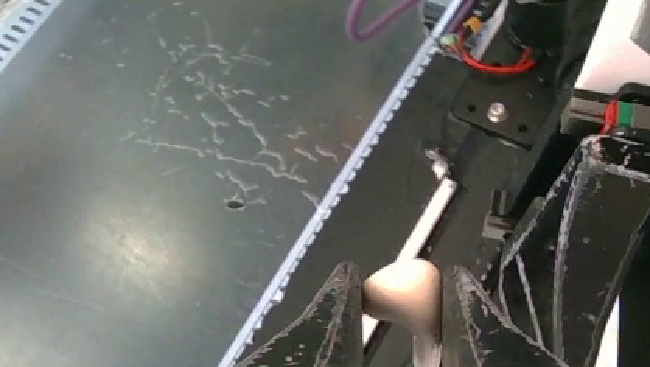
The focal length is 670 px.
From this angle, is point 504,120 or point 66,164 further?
point 66,164

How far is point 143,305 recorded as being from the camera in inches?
19.14

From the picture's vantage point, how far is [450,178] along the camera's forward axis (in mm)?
463

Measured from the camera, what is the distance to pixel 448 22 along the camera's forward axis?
0.522 meters

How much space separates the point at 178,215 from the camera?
51.1cm

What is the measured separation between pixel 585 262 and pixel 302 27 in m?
0.418

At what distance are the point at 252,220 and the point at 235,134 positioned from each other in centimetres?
7.5

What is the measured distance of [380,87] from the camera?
513mm

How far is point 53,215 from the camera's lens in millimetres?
543

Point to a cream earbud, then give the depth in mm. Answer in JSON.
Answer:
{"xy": [398, 285], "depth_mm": 141}

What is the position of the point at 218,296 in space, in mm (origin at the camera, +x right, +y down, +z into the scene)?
(-72, 78, 473)

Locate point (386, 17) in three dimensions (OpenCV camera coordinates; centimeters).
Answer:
(5.0, -13.2, 53.6)

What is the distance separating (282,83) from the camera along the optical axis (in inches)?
21.24

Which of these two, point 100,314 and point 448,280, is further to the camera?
point 100,314

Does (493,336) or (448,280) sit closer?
(493,336)

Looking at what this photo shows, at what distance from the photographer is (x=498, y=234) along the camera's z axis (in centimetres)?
24.3

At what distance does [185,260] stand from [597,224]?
1.202 ft

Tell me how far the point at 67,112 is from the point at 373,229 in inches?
11.43
